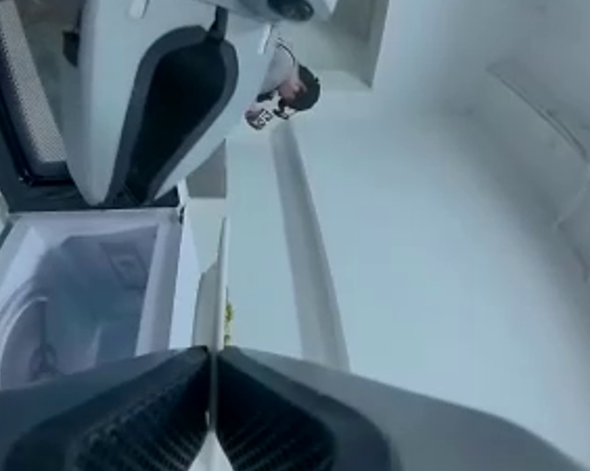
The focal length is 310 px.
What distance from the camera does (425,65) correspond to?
2259 millimetres

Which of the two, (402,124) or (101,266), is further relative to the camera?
(402,124)

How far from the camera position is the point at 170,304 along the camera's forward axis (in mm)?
287

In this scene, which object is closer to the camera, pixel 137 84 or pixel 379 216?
pixel 137 84

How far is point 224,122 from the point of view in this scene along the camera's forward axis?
0.147m

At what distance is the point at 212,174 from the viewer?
1.976m

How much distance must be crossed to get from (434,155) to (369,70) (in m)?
0.871

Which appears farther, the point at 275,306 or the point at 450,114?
the point at 450,114

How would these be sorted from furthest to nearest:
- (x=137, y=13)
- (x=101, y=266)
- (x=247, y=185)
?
(x=247, y=185), (x=101, y=266), (x=137, y=13)

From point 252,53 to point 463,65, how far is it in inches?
111.56

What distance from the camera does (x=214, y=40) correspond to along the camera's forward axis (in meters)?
0.113

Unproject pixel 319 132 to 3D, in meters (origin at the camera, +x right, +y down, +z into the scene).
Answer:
(0.188, -0.724, 2.213)

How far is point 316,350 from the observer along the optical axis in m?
1.392

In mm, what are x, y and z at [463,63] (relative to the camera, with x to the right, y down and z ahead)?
(1390, -1294, 2248)

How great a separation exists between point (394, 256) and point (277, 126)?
1.450 metres

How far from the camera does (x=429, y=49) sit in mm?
2151

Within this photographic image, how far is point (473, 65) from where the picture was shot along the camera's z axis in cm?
226.2

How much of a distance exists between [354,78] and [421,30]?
648mm

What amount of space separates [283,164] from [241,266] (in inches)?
34.03

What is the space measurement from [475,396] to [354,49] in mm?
2874

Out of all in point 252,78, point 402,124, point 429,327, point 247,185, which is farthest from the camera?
point 402,124

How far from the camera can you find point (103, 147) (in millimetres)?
102

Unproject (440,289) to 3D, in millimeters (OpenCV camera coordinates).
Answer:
(687, 260, 1495)
